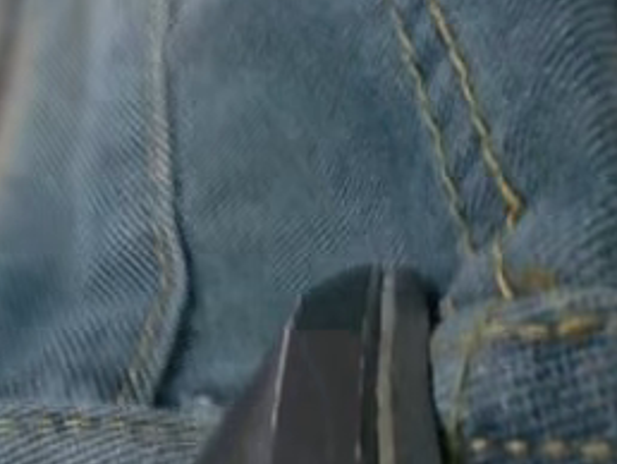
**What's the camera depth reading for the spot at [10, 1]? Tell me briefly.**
Around 22 cm.

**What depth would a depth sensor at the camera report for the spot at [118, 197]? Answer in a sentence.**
The camera is 13 cm from the spot at [118, 197].

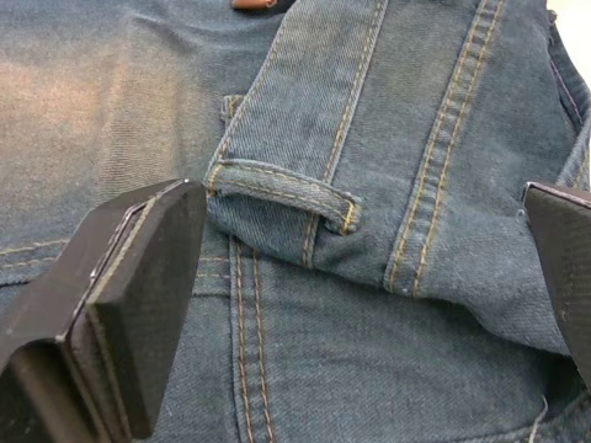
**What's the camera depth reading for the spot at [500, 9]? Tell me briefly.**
Around 18 cm.

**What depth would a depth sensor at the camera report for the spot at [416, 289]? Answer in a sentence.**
The camera is 14 cm from the spot at [416, 289].

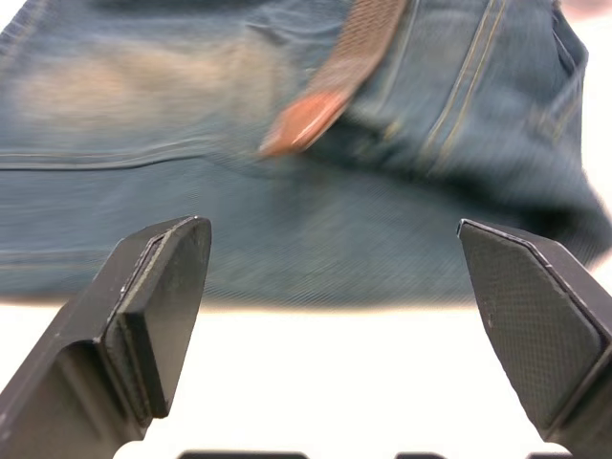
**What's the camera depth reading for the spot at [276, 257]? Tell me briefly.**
Around 18 cm.

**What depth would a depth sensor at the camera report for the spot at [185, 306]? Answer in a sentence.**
The camera is 8 cm from the spot at [185, 306].

